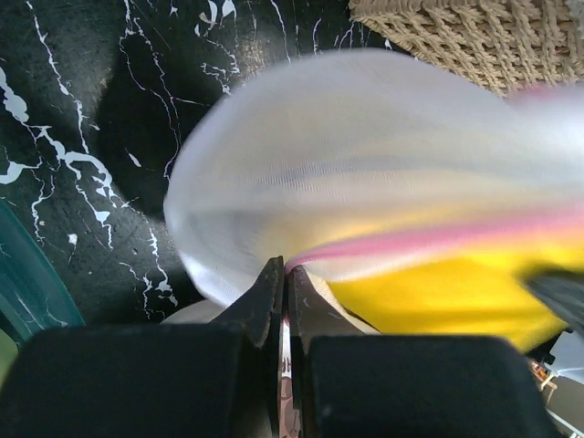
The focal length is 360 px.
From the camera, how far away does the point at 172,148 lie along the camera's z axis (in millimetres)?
226

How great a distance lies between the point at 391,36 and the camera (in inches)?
11.19

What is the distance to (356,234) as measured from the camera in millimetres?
129

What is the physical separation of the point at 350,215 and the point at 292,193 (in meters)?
0.023

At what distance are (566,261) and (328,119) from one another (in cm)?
9.6

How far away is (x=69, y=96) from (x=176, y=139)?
0.199 ft

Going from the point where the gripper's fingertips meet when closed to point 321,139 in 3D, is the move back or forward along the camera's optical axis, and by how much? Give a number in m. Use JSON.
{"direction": "back", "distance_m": 0.018}

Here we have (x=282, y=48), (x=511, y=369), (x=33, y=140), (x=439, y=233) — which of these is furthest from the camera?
(x=282, y=48)

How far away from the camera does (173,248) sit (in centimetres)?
25.2

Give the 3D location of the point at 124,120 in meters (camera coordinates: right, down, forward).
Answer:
(-0.097, -0.059, 0.204)

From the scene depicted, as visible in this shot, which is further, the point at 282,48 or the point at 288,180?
the point at 282,48

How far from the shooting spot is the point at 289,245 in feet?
0.435

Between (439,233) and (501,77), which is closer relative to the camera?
(439,233)

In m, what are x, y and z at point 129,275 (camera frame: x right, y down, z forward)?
(-0.111, 0.036, 0.240)

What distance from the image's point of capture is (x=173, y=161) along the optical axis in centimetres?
22.9

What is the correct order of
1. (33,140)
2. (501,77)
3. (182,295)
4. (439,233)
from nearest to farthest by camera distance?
(439,233) < (33,140) < (182,295) < (501,77)

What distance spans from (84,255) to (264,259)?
0.143 meters

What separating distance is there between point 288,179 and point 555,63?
231 mm

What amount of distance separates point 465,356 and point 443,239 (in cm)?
9.5

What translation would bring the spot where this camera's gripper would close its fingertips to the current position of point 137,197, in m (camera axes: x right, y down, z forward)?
(-0.097, -0.035, 0.075)

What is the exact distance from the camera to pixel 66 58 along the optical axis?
0.583 feet

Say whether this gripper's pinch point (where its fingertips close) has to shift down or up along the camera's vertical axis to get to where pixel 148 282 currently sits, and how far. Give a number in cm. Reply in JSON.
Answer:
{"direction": "down", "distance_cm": 2.3}

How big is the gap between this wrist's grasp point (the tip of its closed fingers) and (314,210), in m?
0.031

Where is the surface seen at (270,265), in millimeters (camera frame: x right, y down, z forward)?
(-9, 16, 134)

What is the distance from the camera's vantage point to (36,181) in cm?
19.0

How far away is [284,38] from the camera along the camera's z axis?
9.54 inches

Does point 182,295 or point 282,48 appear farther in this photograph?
point 182,295
